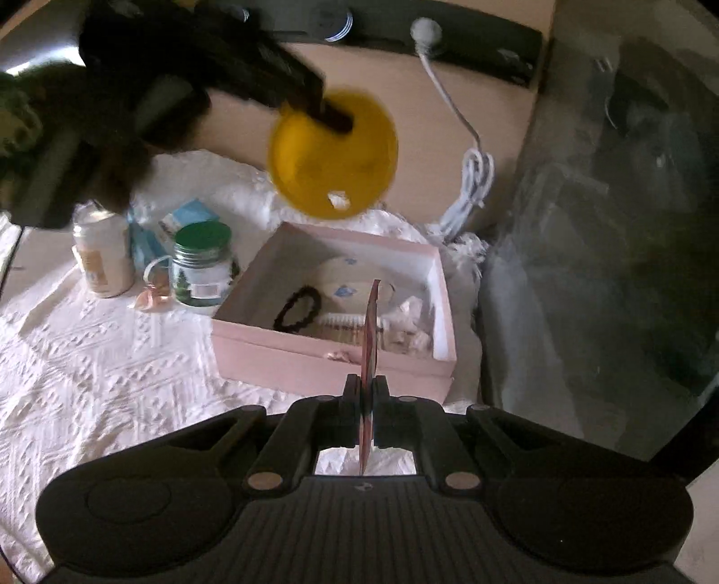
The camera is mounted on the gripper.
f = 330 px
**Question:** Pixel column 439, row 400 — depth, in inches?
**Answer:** The depth is 10.3in.

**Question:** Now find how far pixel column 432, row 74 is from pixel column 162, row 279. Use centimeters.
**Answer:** They're about 38.6cm apart.

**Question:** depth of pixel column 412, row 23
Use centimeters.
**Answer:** About 30.4cm.

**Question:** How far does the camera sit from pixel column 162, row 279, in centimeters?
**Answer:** 34.8cm or so.

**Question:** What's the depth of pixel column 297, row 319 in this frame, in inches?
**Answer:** About 13.0in.

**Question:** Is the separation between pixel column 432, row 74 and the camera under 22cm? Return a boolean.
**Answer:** False

